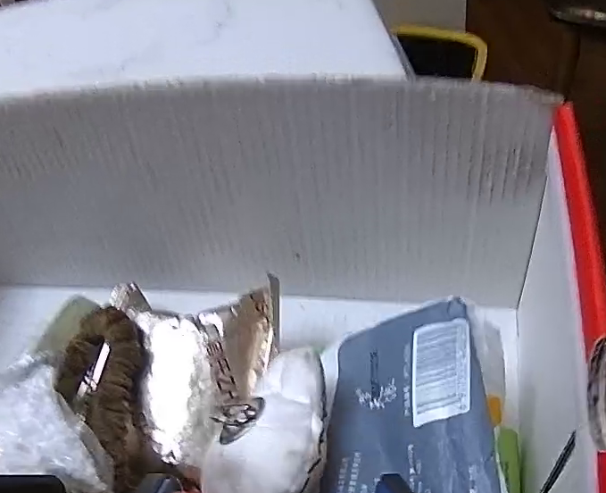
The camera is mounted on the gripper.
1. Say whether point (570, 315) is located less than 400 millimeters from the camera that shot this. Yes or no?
yes
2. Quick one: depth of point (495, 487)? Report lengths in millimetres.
approx. 158 millimeters
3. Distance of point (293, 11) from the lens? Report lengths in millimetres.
approx. 478 millimeters
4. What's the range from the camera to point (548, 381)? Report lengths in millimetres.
approx. 194 millimeters
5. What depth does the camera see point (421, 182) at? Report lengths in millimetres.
approx. 236 millimeters
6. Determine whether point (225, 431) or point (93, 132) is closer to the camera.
point (225, 431)
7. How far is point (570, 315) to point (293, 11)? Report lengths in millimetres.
approx. 373 millimeters
